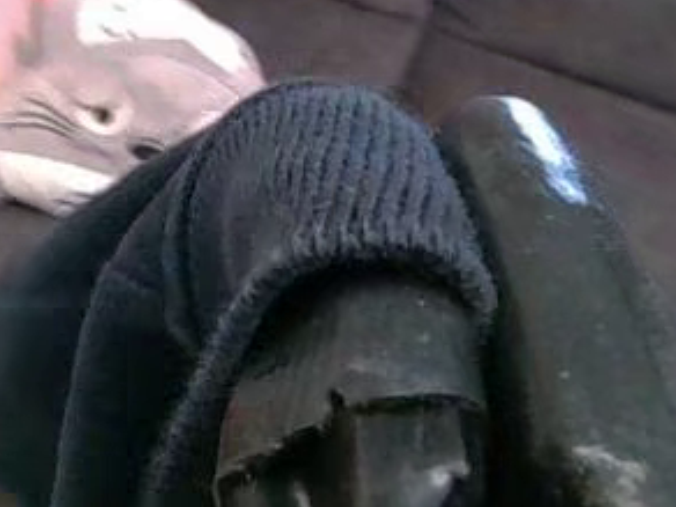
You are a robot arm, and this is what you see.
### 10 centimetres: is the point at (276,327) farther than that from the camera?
No.

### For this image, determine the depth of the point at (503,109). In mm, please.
93 millimetres.

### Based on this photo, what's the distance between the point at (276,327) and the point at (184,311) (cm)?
3.2 centimetres.

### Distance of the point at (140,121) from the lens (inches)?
39.6 inches.

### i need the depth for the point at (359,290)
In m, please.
0.063 metres.

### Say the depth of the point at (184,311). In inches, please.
3.7 inches.

